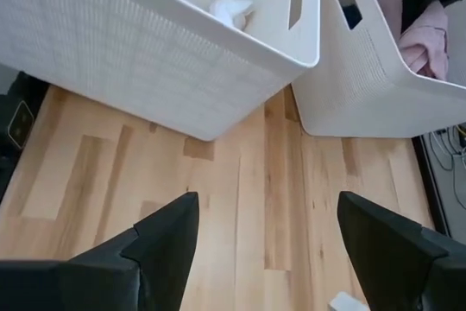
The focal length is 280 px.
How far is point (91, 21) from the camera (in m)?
0.24
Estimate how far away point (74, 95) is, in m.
0.37
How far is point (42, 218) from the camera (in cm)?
30.3
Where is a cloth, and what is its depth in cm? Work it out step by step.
Pixel: (422, 42)
Edge pixels: (399, 40), (446, 40)
Span in the image = 446 - 399 = 47 px
Real span ≈ 6.6 cm
Depth = focal length × real span / span in the image = 280 × 6.6 / 47 = 39.3 cm
